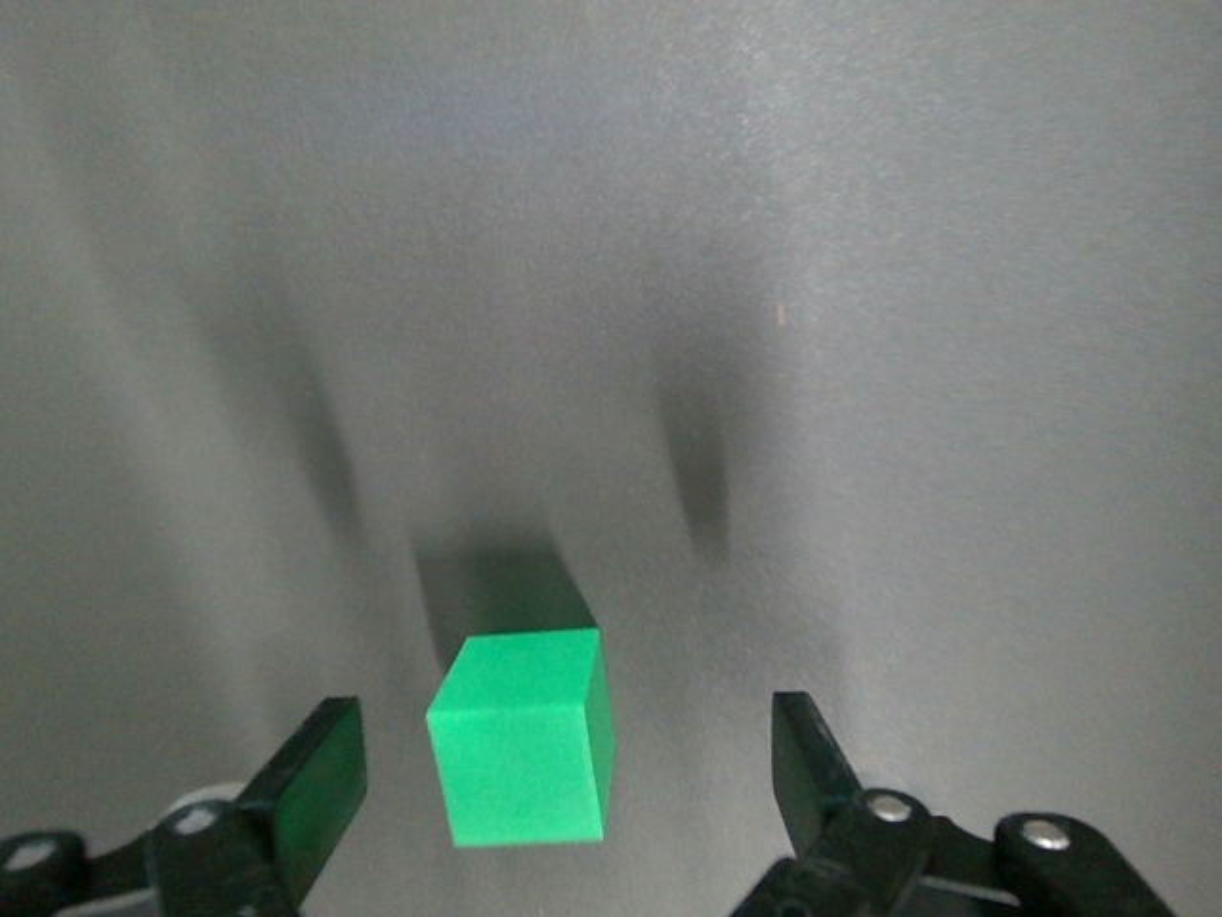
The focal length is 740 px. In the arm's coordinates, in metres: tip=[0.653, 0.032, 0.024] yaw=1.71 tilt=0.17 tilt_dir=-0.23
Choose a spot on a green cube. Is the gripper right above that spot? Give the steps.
Green cube: pixel (520, 736)
Where the gripper would land: (570, 746)
Error right in the picture ≈ -0.010 m
Error up in the picture ≈ 0.008 m
Picture right, in the arm's axes = (cos(yaw), sin(yaw)) = (cos(1.71), sin(1.71)) = (-0.139, 0.990)
Picture up, in the arm's axes = (-sin(yaw), cos(yaw)) = (-0.990, -0.139)
Move = error right * picture right + error up * picture up = -0.010 * (-0.139, 0.990) + 0.008 * (-0.990, -0.139) = (-0.007, -0.011) m
Goal = tip + move = (0.653, 0.032) + (-0.007, -0.011) = (0.646, 0.021) m
Distance to move = sqrt((-0.007)^2 + (-0.011)^2) = 0.013 m
Lined up (within 0.02 m)? 0.013 < 0.02, so yes
